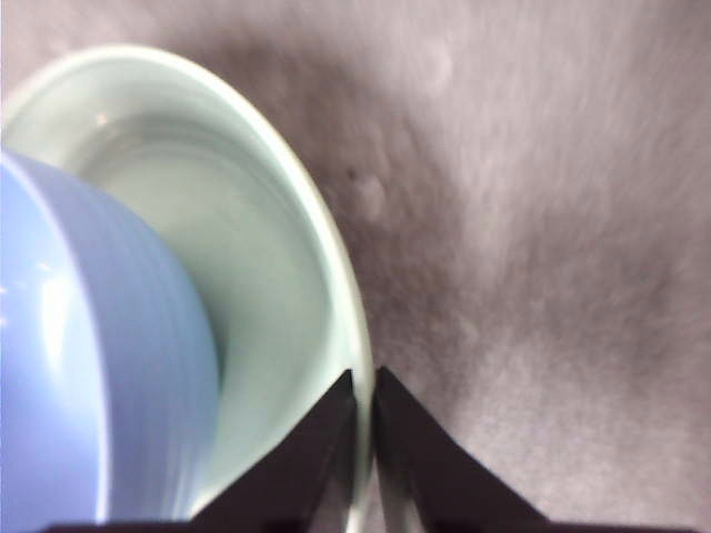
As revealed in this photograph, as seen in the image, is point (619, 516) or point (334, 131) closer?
point (619, 516)

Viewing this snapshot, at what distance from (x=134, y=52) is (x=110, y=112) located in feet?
0.097

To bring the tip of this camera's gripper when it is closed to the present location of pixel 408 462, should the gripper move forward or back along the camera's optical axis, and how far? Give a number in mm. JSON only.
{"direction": "back", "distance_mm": 43}

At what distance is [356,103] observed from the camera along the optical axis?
162 millimetres

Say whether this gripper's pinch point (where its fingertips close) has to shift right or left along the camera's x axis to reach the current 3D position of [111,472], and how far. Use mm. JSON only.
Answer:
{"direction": "left", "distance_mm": 51}

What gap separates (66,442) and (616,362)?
18.8cm

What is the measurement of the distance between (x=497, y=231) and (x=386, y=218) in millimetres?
34

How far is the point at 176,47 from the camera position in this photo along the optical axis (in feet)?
0.628

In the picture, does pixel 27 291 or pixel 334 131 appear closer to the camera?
pixel 334 131

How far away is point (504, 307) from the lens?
142 mm

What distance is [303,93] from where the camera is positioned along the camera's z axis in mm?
170

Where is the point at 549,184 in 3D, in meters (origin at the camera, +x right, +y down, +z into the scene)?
(0.051, -0.022, 0.139)

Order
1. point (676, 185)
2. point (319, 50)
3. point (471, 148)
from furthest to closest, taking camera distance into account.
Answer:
point (319, 50)
point (471, 148)
point (676, 185)

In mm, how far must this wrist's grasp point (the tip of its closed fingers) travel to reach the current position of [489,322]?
42

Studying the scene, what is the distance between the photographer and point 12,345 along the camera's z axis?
0.619ft

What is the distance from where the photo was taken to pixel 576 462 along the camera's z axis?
0.437 feet

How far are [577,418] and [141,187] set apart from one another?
16.8cm

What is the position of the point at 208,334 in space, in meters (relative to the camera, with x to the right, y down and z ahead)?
(-0.048, 0.021, 0.153)

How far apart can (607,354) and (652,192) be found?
0.043 metres

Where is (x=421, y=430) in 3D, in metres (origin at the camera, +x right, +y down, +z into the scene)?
(0.010, 0.030, 0.090)

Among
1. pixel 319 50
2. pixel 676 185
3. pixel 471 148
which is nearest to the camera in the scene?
pixel 676 185

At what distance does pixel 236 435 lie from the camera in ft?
0.555

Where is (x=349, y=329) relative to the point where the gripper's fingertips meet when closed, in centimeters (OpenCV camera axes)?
(-0.5, -1.4, 0.1)

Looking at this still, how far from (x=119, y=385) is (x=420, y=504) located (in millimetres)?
68

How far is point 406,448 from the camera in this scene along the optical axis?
84 mm

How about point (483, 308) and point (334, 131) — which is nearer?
point (483, 308)

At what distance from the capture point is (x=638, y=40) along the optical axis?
13.1cm
